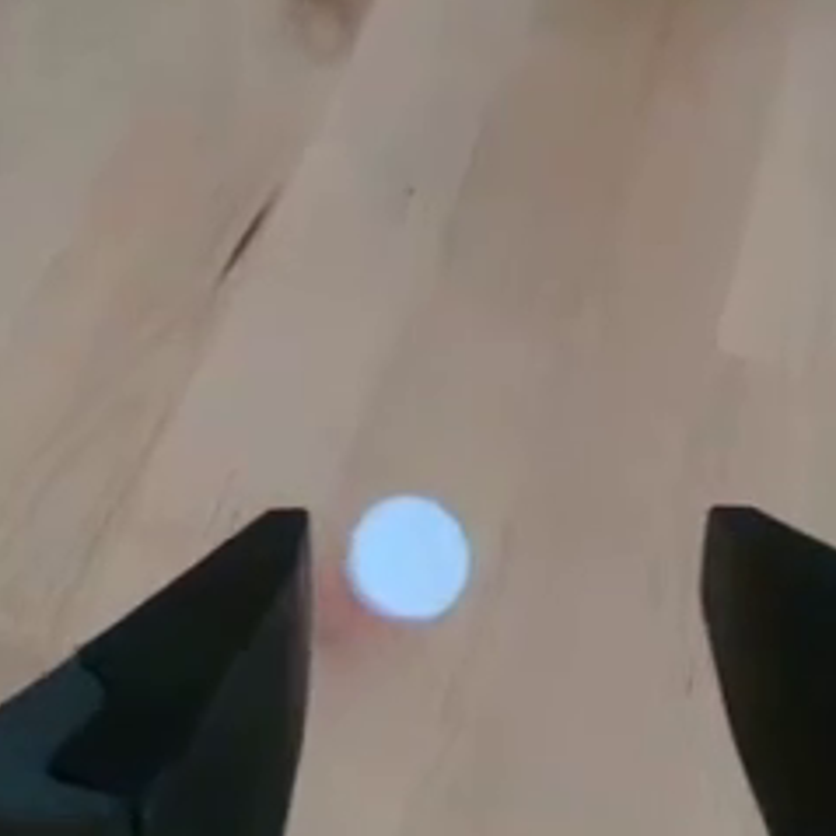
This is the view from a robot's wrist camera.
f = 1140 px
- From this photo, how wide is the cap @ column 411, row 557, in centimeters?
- 2.8 centimeters
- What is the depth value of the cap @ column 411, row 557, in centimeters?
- 24.1 centimeters or so.
